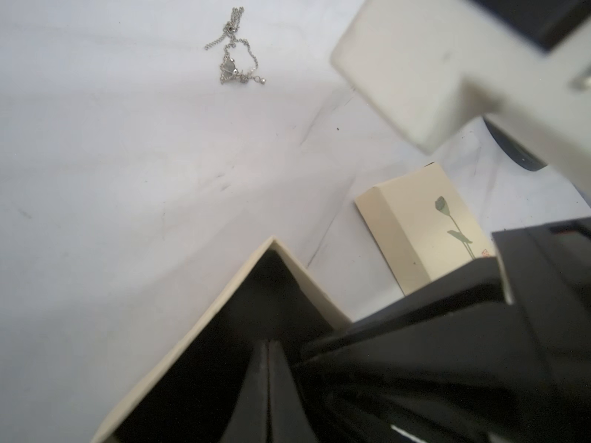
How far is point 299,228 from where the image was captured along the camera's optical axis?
0.159 meters

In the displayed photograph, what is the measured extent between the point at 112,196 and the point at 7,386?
7.6cm

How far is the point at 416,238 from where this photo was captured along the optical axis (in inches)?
6.66

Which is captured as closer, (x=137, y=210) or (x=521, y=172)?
(x=137, y=210)

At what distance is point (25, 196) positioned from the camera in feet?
0.321

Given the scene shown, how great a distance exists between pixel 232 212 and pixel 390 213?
0.339 feet

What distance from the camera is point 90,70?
132mm

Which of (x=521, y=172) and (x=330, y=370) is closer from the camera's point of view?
(x=330, y=370)

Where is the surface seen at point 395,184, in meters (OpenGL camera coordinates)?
(0.068, 0.025, -0.183)

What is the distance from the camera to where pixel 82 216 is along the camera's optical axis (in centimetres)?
10.6

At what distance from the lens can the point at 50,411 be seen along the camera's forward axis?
0.265ft

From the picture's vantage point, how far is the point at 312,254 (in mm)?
156

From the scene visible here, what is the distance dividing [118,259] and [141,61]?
124 millimetres

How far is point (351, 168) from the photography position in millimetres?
203

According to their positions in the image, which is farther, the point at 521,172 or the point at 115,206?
the point at 521,172

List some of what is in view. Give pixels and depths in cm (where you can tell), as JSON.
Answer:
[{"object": "necklace", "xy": [234, 57]}, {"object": "open jewelry box", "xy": [319, 293]}, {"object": "flowered lid", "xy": [429, 230], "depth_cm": 17.7}, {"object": "white table", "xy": [71, 172], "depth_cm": 11.0}]

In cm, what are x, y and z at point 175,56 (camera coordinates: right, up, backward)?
(-8.4, 10.9, -16.5)

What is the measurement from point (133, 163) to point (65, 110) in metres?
0.044
